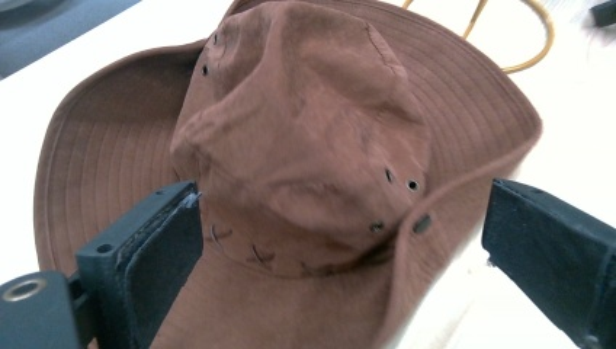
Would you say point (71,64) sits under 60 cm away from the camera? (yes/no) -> Yes
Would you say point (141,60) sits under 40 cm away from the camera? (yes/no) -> Yes
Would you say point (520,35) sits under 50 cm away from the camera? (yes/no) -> Yes
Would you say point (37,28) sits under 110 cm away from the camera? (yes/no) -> No
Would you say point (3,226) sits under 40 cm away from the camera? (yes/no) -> Yes
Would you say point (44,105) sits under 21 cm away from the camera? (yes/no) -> No
